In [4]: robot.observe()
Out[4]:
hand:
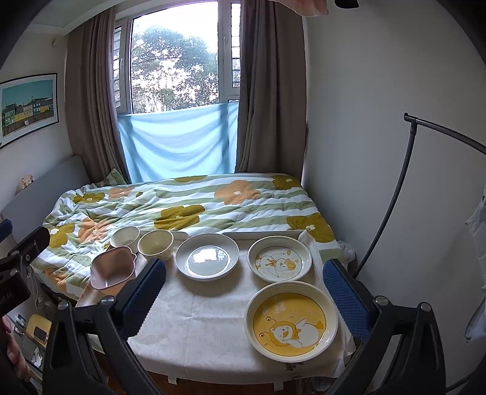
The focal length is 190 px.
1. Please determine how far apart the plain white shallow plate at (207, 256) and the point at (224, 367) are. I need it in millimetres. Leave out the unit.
309
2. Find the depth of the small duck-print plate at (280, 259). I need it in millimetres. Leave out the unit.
495
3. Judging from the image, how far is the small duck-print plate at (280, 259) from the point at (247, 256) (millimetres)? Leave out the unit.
93
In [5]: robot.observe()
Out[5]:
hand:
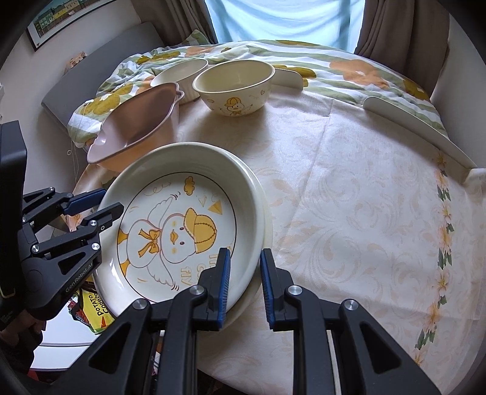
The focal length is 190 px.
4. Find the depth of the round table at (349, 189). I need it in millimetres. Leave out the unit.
171
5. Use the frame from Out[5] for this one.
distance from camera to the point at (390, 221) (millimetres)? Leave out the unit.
148
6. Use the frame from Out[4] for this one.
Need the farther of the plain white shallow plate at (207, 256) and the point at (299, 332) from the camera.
plain white shallow plate at (207, 256)
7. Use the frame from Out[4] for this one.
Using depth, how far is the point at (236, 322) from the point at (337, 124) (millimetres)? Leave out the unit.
1040
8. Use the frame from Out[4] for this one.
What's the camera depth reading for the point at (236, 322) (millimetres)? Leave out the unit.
339
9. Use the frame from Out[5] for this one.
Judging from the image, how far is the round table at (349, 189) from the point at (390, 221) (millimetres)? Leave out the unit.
58
